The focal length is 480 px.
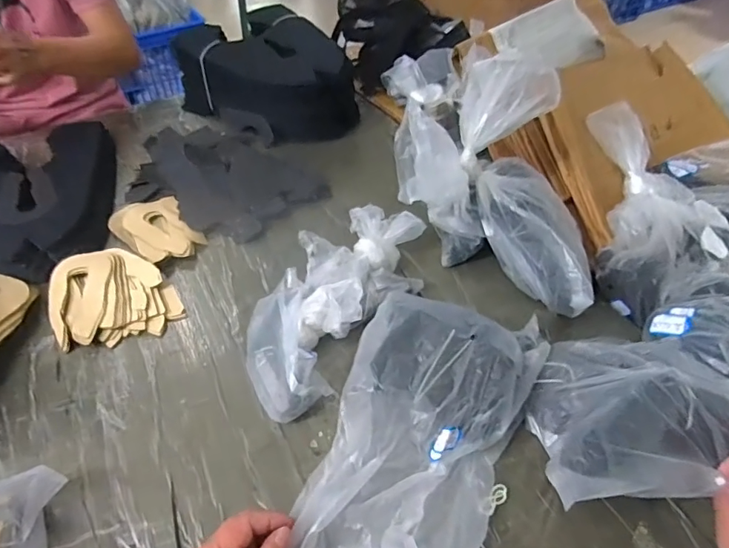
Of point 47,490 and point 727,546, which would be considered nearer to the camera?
point 727,546

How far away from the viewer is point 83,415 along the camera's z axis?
505 mm

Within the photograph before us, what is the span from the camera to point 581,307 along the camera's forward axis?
20.87 inches

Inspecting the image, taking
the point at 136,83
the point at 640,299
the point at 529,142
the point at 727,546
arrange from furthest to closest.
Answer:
the point at 136,83, the point at 529,142, the point at 640,299, the point at 727,546

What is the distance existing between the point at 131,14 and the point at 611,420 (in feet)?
7.24

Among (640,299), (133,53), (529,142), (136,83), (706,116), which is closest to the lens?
(640,299)

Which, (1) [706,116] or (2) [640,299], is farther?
(1) [706,116]

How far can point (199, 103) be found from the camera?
91.4cm

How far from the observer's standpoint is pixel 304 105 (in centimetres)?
81.3

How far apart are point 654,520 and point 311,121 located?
70.8 cm

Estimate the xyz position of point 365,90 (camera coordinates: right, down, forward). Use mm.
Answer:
(-2, -366, 994)

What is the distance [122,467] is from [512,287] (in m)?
0.49

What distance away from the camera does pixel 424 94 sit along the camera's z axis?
89.1cm

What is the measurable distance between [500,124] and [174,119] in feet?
2.13

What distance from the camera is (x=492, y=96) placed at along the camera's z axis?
0.54 meters

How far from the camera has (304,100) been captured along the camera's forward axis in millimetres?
807

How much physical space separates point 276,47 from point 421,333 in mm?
606

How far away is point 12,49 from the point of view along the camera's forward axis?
0.69 m

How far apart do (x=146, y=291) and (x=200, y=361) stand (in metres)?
0.13

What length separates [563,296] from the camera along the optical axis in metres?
0.54

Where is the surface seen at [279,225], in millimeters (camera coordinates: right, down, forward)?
(-126, -70, 704)

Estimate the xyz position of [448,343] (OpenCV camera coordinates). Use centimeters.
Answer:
(8.2, 7.0, 48.3)

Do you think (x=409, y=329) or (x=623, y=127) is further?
(x=623, y=127)
